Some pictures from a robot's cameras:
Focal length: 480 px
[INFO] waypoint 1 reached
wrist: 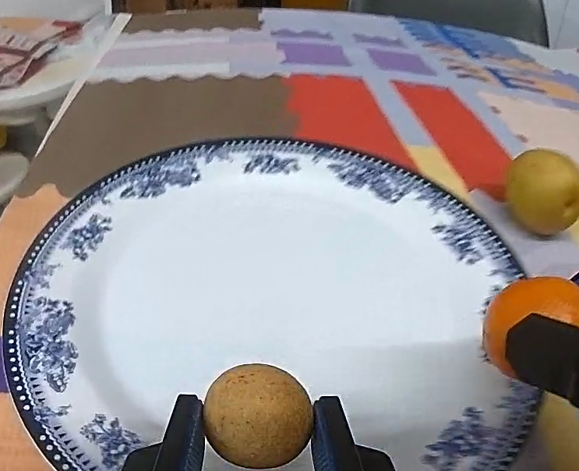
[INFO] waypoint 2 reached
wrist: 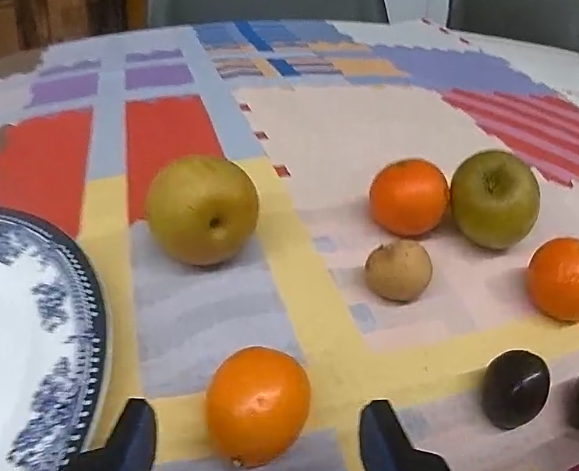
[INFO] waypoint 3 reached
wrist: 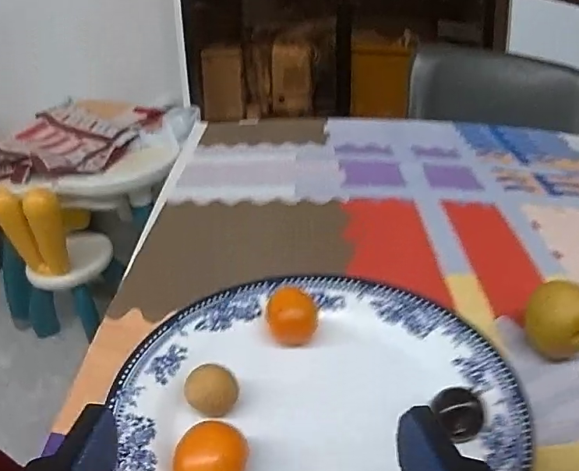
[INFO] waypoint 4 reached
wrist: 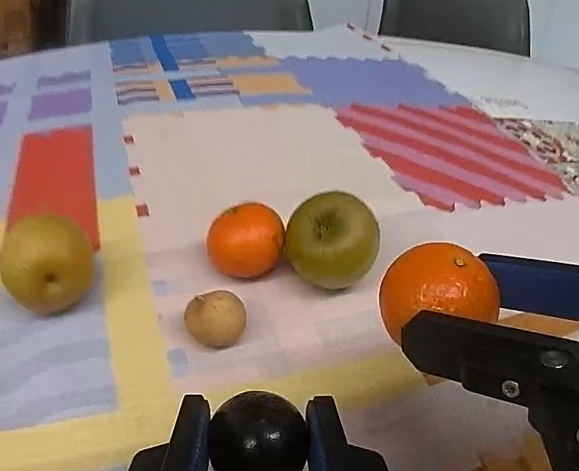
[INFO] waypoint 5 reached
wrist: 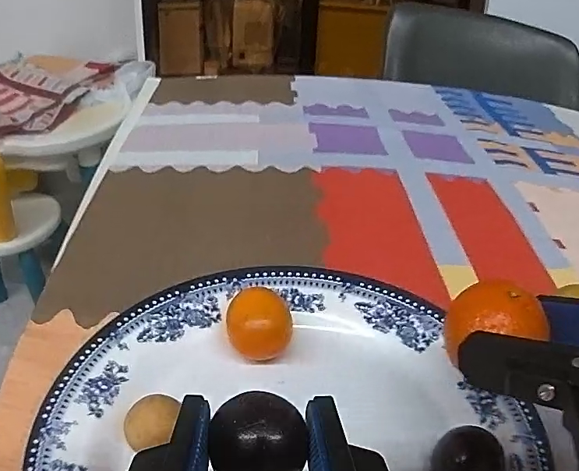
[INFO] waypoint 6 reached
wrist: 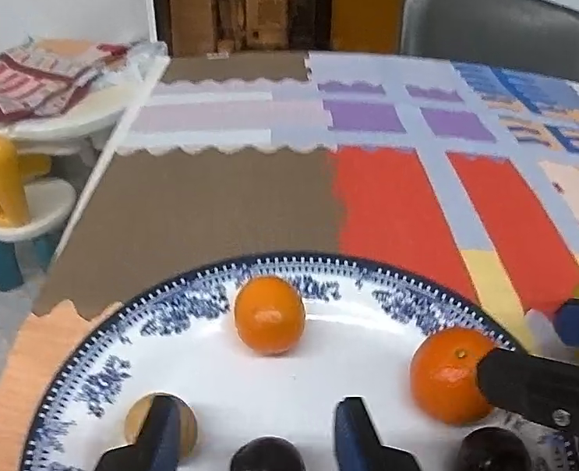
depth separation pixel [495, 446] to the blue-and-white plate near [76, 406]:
2.4 centimeters
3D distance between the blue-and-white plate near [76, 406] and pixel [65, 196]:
111.9 centimeters
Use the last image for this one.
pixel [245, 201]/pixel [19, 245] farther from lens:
pixel [19, 245]
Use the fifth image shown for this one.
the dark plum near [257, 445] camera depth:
10.5 centimeters
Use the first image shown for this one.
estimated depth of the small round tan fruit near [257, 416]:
10.2 centimeters
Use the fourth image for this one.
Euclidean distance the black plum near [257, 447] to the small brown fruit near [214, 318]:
10.6 centimeters
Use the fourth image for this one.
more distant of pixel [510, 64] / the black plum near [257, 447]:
pixel [510, 64]
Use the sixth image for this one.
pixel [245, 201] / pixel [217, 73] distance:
25.7 centimeters
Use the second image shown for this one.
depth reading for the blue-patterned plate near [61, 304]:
17.2 centimeters
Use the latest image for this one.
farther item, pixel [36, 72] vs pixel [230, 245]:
pixel [36, 72]
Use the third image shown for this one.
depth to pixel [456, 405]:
20.8 centimeters
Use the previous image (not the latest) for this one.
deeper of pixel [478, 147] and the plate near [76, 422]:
pixel [478, 147]
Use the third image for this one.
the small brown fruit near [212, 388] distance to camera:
22.6 centimeters
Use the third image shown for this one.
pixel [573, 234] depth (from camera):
40.3 centimeters
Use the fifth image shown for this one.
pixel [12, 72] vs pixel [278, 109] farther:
pixel [12, 72]
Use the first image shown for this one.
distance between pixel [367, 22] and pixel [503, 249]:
46.7 centimeters
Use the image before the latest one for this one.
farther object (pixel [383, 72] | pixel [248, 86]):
pixel [383, 72]
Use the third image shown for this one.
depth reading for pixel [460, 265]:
35.8 centimeters
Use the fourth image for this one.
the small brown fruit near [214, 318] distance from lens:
20.7 centimeters
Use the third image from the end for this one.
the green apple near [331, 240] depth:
23.2 centimeters
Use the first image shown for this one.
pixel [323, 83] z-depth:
38.9 centimeters
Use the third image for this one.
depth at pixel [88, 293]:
126.1 centimeters
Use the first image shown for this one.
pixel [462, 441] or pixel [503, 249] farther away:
pixel [503, 249]
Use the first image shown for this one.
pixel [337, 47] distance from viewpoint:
47.7 centimeters
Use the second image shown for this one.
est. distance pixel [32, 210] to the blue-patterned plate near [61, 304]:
9.7 centimeters
